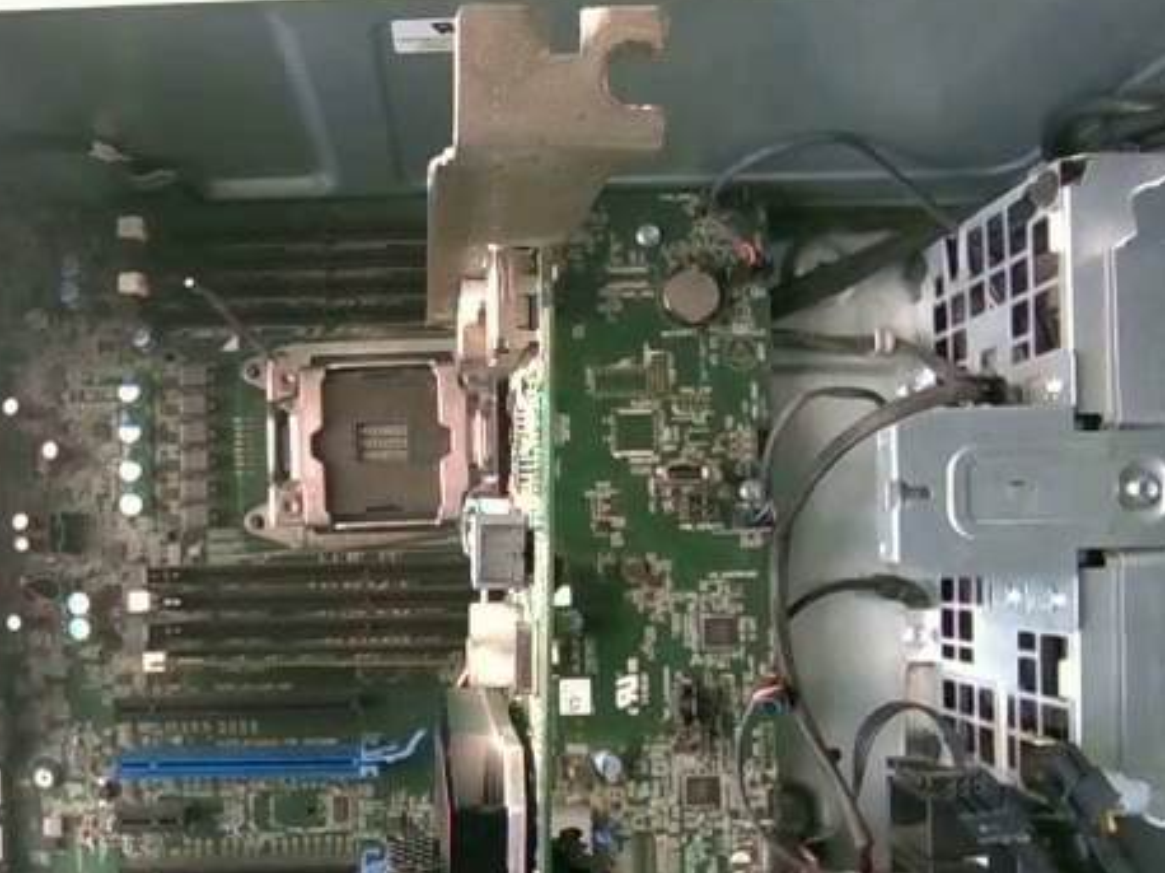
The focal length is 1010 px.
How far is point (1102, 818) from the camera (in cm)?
27.5
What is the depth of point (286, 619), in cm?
36.7
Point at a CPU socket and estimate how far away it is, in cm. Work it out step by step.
Position in the image: (382, 439)
Endpoints: (268, 447), (495, 440)
Apparent size = √((495 − 268)² + (447 − 440)²) = 227 px
Physical size ≈ 8.3 cm
Distance from the camera = focal length × physical size / apparent size = 1010 × 8.3 / 227 = 36.9 cm
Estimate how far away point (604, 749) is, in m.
0.37
